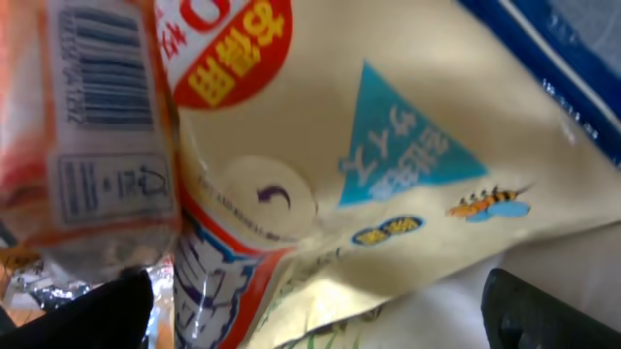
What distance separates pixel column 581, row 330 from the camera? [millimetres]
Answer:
61
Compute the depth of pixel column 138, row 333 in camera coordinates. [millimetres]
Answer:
86
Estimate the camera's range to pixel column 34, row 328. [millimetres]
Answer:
61
